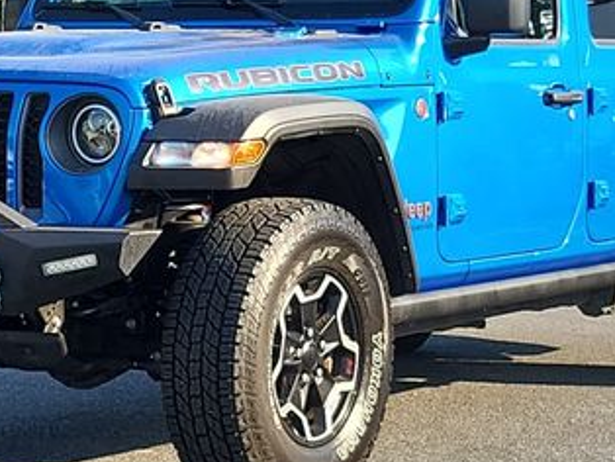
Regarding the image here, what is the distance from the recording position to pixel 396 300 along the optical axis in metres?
5.69

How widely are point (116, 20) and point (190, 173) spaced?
1.77 metres

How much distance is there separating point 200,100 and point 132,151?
0.28m

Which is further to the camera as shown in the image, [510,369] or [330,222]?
[510,369]

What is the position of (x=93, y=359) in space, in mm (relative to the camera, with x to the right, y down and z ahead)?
(-656, 393, 5185)

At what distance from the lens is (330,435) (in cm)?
522

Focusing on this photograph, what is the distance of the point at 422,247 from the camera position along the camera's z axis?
227 inches

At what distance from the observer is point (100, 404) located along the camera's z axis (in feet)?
23.0

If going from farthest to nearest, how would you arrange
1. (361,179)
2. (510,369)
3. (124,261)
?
(510,369) → (361,179) → (124,261)

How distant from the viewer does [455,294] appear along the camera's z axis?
594 centimetres

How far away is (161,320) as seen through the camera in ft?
17.1

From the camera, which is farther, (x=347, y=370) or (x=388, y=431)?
(x=388, y=431)

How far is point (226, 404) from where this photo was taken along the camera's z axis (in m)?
4.79

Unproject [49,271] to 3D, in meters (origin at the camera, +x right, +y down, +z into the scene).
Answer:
(-0.72, 0.11, 4.71)

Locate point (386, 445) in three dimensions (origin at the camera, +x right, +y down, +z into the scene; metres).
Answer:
(0.29, 0.77, 6.14)

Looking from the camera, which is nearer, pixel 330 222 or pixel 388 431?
pixel 330 222

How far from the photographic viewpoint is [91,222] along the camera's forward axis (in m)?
4.91

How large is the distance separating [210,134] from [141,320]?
0.79 meters

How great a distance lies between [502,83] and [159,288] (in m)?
1.60

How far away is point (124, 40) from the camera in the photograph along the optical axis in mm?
5610

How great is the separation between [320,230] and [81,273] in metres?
0.77

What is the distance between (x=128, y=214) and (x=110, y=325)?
1.52 feet

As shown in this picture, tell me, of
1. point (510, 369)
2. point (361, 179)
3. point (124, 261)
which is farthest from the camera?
point (510, 369)
